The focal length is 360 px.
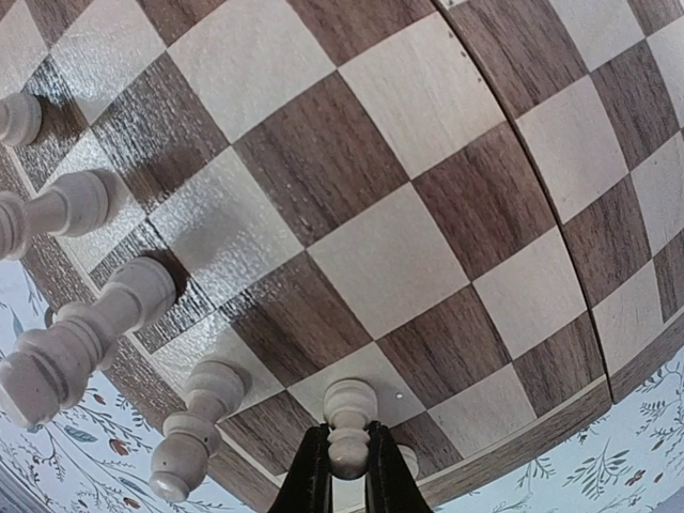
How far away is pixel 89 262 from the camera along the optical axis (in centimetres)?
8.9

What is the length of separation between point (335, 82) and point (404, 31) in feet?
0.067

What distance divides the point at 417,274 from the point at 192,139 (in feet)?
0.209

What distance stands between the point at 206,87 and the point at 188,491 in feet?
0.296

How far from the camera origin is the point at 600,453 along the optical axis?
0.486 ft

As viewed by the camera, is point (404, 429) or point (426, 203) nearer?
point (426, 203)

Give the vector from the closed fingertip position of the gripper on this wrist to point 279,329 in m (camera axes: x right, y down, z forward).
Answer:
(-0.018, -0.032, 0.000)

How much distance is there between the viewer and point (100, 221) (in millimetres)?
83

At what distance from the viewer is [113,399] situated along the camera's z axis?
133 millimetres

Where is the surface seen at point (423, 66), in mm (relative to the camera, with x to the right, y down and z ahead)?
(18, -42, 74)

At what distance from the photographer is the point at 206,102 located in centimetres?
7.6

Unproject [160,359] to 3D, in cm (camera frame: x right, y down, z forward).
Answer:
(-5.5, 3.2, 9.8)

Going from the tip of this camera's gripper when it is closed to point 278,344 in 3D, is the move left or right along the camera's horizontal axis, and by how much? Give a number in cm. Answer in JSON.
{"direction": "left", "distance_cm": 1.9}

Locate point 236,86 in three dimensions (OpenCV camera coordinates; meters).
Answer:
(-0.025, -0.039, 0.075)

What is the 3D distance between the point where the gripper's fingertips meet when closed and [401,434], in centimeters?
2.1

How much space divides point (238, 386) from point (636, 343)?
13.2 centimetres

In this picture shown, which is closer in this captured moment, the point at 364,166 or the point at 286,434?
the point at 364,166

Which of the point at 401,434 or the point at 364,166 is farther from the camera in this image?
the point at 401,434

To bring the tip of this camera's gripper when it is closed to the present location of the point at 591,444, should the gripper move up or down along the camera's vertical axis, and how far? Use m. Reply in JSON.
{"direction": "down", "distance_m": 0.049}

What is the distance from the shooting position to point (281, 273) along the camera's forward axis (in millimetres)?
89

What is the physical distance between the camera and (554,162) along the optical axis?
0.262 feet

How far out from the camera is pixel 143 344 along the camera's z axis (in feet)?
0.316

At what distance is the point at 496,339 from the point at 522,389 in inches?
0.93

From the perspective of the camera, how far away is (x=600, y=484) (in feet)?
0.519
